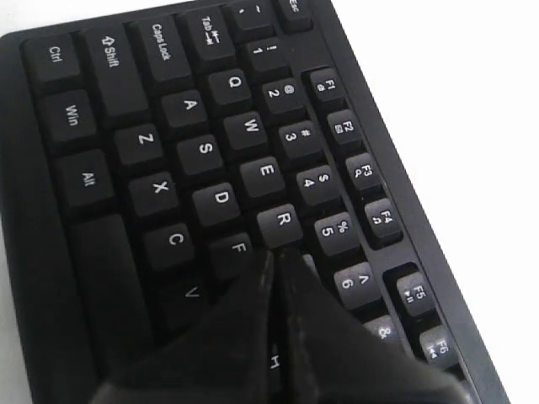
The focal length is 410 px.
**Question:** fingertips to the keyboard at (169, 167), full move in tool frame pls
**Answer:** 3.7 centimeters left, 2.7 centimeters up and 4.0 centimeters forward

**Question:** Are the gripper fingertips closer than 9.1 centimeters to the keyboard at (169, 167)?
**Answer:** yep

